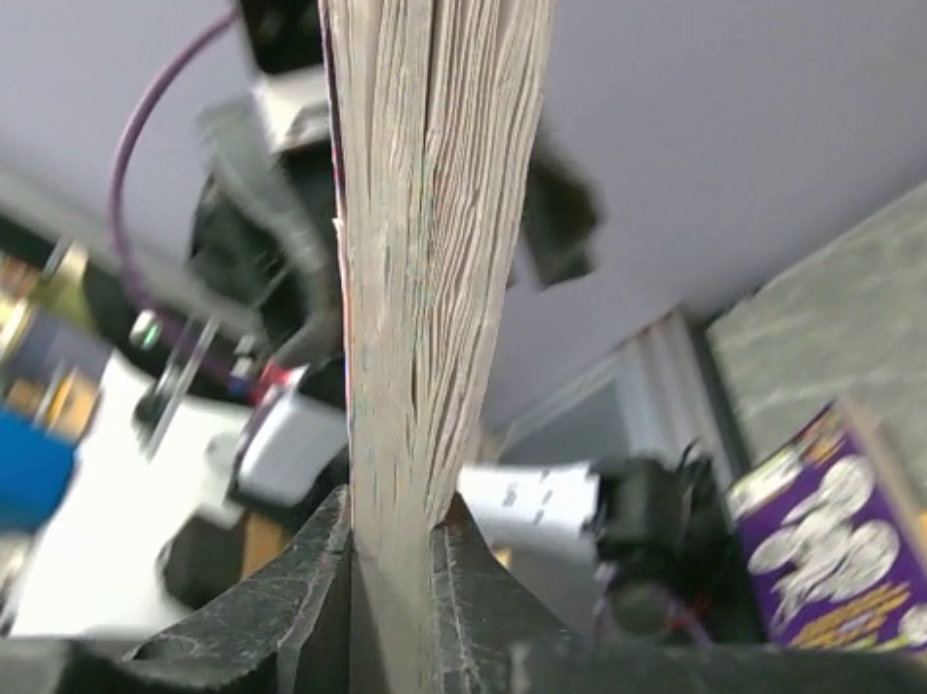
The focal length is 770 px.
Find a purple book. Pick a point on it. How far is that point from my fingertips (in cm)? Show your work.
Where the fingertips would meet: pixel (397, 504), depth ≈ 14.9 cm
Purple book: pixel (846, 568), depth ≈ 54.1 cm
Ahead = object depth - fingertip depth = 54.1 - 14.9 = 39.2 cm
Right of the fingertips ≈ 30.5 cm
Down from the fingertips ≈ 9.5 cm
Straight-line distance = sqrt(ahead^2 + right^2 + down^2) = sqrt(39.2^2 + 30.5^2 + 9.5^2) = 50.6 cm
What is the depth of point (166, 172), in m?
0.693
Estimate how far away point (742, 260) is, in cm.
77.7
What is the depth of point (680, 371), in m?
0.793
